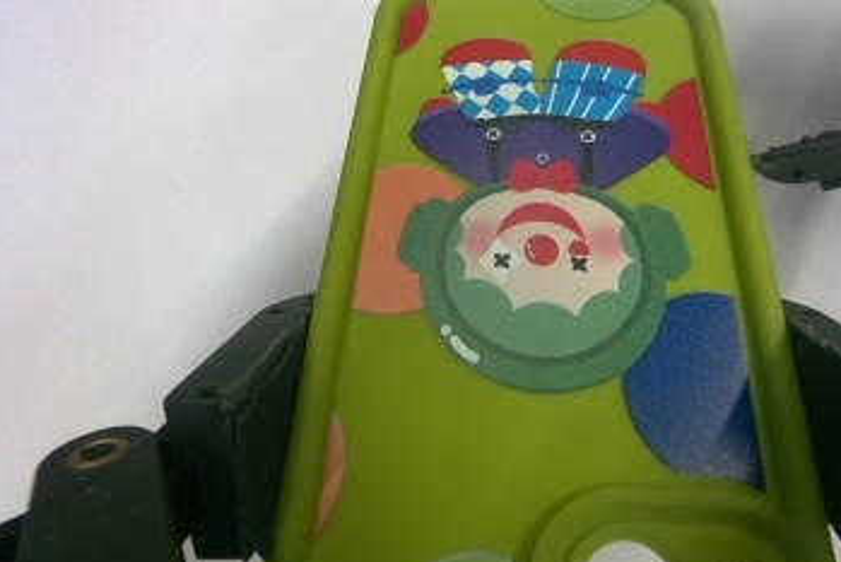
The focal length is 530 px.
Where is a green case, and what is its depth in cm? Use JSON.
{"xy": [548, 408], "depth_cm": 7.6}
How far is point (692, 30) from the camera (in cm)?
10.8
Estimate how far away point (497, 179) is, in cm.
9.2
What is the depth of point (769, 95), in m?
0.232
